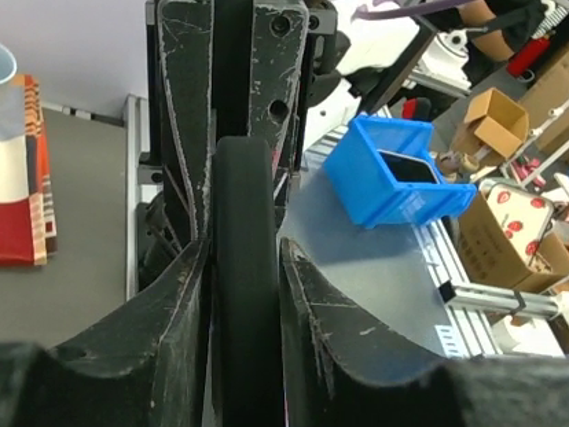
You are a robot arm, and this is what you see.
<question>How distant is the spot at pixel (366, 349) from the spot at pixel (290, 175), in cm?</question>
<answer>17.7 cm</answer>
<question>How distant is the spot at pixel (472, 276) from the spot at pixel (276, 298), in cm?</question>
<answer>253.1 cm</answer>
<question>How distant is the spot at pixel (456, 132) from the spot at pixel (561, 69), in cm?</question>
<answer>119.0 cm</answer>
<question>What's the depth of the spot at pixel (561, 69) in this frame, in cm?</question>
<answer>380.2 cm</answer>
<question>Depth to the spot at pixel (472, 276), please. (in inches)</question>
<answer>97.9 in</answer>
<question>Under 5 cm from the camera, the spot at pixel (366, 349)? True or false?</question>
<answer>false</answer>
